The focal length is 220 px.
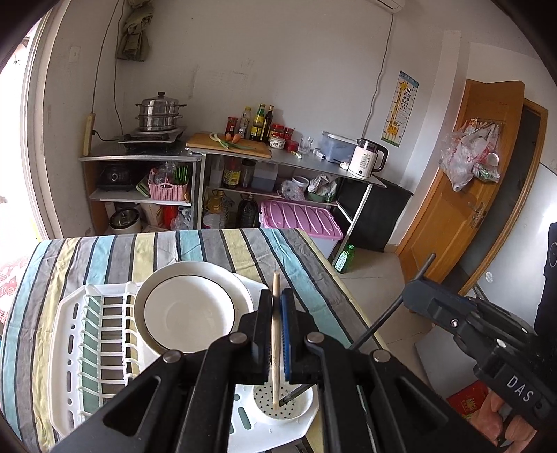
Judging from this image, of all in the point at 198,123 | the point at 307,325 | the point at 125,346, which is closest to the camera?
the point at 307,325

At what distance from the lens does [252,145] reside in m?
1.174

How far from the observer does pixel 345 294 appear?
425mm

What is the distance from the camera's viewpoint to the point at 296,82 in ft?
4.021

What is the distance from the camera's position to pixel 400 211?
1754 mm

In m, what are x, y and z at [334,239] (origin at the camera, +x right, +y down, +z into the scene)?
(0.366, 0.084, 1.376)

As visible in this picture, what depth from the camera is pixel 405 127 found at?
150.7 centimetres

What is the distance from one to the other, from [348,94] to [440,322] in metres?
1.657

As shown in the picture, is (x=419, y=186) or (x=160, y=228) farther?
(x=419, y=186)

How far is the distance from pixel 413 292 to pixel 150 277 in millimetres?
292

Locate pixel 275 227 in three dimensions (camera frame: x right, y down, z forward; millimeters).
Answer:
(-21, 5, 1284)

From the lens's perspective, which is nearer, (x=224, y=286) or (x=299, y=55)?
(x=224, y=286)

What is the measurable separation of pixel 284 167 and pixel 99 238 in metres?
1.346

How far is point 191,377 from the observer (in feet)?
0.194

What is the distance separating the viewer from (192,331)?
23.4 cm

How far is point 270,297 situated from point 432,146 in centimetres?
202.2

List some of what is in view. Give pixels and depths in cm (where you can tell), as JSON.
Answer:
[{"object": "striped cloth", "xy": [209, 247], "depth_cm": 43.8}, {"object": "pink-lidded bin", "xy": [301, 221], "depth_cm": 140.8}, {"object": "kettle", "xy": [367, 158], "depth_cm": 114.9}, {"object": "dish rack", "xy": [66, 349]}, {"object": "wooden chopstick", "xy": [276, 335]}, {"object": "black chopstick", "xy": [386, 314]}]

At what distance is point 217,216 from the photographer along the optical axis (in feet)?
4.467
